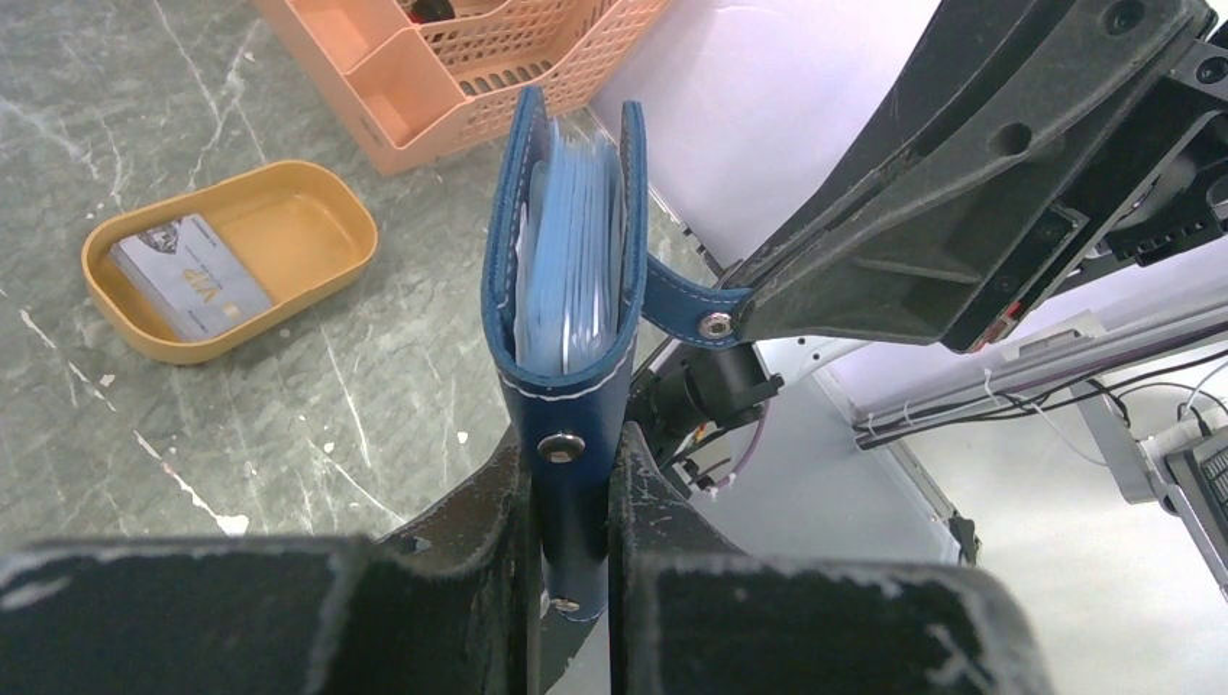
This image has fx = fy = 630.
How long do you think the orange tray @ [291, 220] is? In cm, please. A rough figure will do. Say it as you would aloud. twenty centimetres
Camera distance of the orange tray @ [291, 220]? In cm, please. A rough figure will do. Say it as you would aloud. fifty-one centimetres
